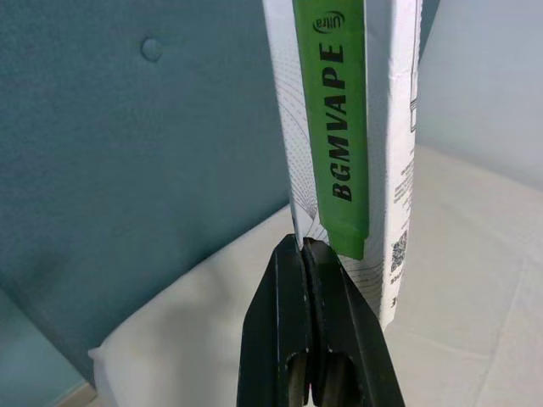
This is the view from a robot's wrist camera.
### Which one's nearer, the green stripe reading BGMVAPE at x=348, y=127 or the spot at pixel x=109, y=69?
the green stripe reading BGMVAPE at x=348, y=127

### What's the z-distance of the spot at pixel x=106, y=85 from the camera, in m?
0.344 m

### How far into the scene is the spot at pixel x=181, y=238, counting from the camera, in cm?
53.2 cm

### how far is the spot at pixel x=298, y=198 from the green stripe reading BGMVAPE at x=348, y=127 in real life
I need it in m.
0.029 m

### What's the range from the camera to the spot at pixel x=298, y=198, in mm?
106 mm

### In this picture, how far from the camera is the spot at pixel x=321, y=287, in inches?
3.3 in

